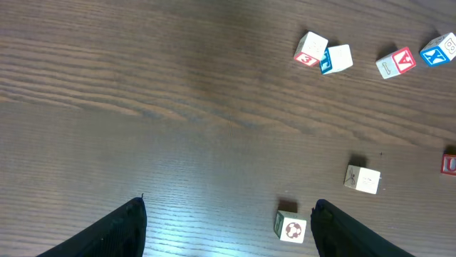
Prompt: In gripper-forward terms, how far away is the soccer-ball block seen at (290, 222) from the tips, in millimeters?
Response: Approximately 138 millimeters.

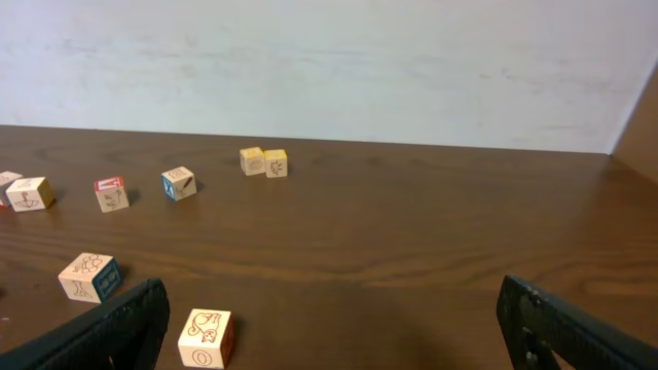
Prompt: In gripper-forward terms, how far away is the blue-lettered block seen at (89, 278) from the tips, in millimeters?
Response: Approximately 144 millimeters.

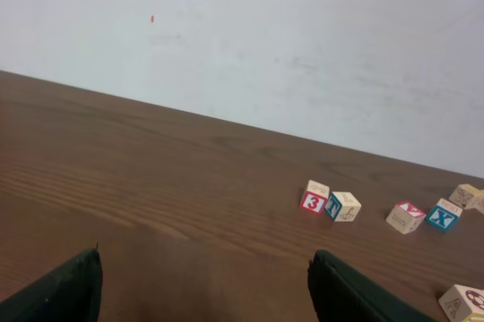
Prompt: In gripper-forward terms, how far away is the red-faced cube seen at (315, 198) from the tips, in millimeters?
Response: Approximately 260 millimeters.

